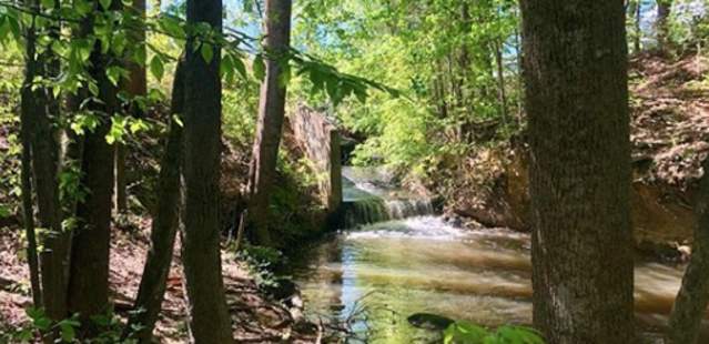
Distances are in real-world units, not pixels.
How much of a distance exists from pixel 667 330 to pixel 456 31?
9.76 metres

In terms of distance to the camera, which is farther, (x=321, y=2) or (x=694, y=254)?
(x=321, y=2)

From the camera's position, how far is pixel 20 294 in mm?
4676

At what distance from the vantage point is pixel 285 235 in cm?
1145

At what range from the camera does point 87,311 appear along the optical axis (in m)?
3.69

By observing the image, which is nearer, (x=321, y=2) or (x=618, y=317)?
(x=618, y=317)

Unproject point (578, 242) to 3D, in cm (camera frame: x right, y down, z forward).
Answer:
(60, 19, 170)

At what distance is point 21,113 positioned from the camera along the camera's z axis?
271 cm

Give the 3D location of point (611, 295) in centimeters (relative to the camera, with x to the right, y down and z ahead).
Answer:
(70, 34, 171)

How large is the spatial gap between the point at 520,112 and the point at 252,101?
18.8 feet

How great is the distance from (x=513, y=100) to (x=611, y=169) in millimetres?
13021

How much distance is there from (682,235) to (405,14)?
742 cm

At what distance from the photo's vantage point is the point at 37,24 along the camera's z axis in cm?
190

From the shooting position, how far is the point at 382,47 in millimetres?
13523

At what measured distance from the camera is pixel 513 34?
520 inches

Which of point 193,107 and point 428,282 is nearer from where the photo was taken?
point 193,107

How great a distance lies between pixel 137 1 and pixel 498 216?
360 inches

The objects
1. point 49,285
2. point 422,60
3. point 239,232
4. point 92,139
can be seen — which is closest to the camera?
point 49,285

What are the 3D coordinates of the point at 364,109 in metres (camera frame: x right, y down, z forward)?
(0.32, -1.99, 20.08)

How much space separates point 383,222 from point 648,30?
923cm

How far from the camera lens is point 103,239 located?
3.73m

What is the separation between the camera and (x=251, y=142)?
12.8 meters

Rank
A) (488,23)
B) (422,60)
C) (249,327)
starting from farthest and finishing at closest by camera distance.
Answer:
(422,60) > (488,23) > (249,327)
